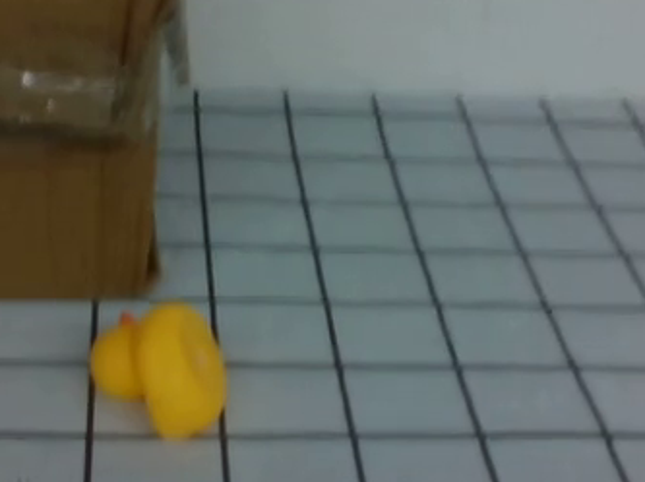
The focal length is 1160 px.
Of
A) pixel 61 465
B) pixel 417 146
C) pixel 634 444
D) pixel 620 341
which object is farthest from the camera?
pixel 417 146

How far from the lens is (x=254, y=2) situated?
1.946 feet

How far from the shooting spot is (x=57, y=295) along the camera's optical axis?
0.457 meters

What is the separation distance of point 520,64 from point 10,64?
0.335m

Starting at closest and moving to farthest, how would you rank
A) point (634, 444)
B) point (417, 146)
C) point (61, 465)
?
point (61, 465)
point (634, 444)
point (417, 146)

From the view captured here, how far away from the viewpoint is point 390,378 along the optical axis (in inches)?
17.73

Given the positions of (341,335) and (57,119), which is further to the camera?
(341,335)

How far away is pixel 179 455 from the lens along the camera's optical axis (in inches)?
15.81

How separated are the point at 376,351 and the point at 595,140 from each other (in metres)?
0.226

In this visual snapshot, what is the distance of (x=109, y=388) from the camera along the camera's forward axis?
0.411 m

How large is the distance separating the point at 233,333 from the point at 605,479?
14.8 centimetres

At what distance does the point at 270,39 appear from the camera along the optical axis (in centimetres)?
60.6

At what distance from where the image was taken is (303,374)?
44.5 centimetres

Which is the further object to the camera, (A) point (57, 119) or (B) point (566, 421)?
(B) point (566, 421)

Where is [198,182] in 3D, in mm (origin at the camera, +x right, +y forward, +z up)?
(-58, 541, 27)

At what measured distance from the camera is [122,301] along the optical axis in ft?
1.527

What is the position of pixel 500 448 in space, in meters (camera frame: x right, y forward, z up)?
(0.065, 0.429, -0.076)

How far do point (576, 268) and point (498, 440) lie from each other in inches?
4.93

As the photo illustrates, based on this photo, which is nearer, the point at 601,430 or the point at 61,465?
the point at 61,465

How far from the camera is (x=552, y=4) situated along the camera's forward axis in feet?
2.051

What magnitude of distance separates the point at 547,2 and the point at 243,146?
0.182 meters

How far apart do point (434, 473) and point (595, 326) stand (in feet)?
0.397

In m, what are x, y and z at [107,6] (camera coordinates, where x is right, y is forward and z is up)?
(-0.070, 0.380, 0.077)
